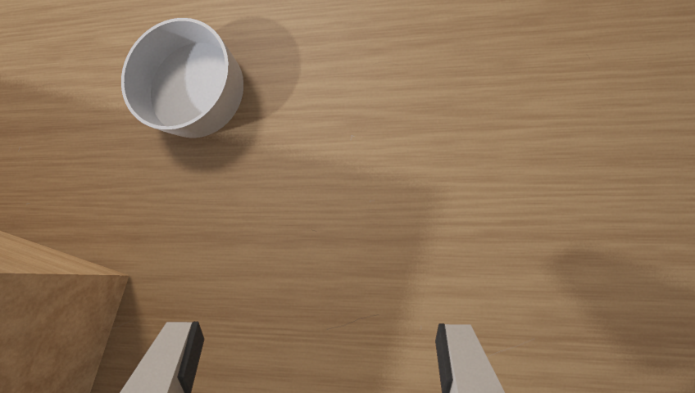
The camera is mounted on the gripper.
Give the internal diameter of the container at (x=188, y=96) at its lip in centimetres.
5.0
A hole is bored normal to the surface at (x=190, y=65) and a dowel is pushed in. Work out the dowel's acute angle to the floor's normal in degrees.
0
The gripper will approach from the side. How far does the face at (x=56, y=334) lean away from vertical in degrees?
0
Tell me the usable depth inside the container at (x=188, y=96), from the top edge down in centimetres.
1.8
